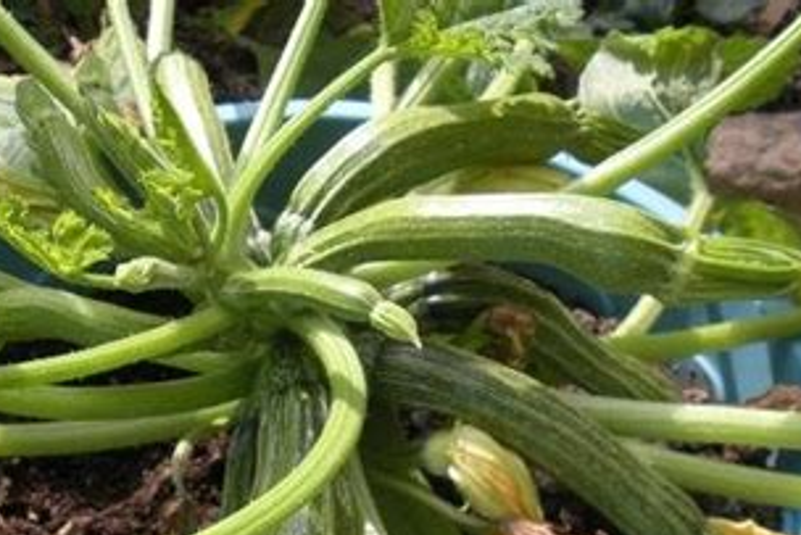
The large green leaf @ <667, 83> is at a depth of 46.3in.
